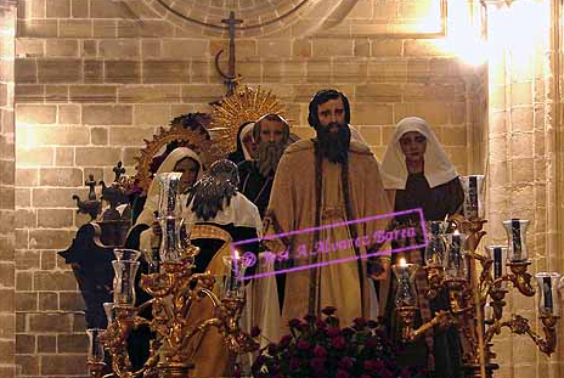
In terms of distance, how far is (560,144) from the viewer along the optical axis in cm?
2404

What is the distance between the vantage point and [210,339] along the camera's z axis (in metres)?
17.6

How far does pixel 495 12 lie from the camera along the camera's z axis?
2505cm

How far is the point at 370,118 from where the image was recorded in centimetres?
2791

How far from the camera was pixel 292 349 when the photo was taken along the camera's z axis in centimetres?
1625

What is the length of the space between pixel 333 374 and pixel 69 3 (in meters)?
12.9

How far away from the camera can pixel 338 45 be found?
28298mm

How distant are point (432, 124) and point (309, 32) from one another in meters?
1.88

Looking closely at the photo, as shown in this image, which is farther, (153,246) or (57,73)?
(57,73)

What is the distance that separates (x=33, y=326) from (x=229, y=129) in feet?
11.2

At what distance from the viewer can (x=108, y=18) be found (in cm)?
2820

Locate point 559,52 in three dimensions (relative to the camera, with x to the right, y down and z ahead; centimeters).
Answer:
(279, -137, 2430)

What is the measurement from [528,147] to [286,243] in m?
7.36

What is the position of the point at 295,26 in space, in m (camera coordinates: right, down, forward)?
(0.16, -1.91, 28.44)

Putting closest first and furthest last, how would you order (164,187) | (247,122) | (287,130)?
(164,187), (287,130), (247,122)

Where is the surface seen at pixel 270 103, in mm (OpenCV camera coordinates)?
(-125, -918, 26099)

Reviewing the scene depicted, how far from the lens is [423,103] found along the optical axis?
27.9 meters

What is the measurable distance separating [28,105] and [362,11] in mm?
4081

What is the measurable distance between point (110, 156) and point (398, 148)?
1004 centimetres

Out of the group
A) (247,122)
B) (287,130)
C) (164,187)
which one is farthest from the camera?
(247,122)

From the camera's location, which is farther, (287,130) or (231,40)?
(231,40)

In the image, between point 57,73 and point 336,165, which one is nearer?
point 336,165

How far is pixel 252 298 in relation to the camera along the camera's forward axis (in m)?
17.5
